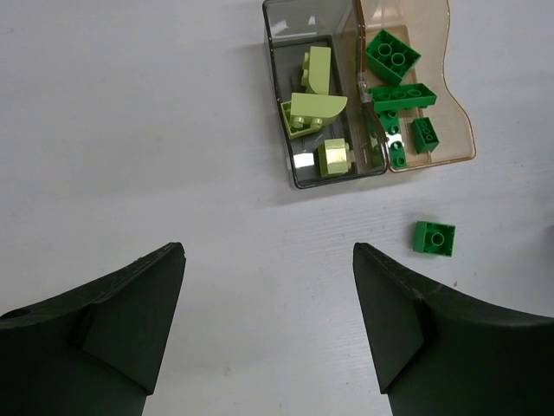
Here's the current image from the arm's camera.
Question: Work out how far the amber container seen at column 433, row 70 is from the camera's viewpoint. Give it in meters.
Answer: Somewhere near 0.354 meters.

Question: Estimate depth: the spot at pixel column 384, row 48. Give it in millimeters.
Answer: The depth is 330 millimeters.

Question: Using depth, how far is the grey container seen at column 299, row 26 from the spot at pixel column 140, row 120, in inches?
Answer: 7.0 inches

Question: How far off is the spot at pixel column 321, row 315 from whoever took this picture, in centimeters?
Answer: It's roughly 34.2 centimeters from the lens.

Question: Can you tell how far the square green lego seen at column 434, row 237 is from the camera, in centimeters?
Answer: 34.0 centimeters or so.

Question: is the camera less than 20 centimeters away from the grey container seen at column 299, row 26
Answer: No.

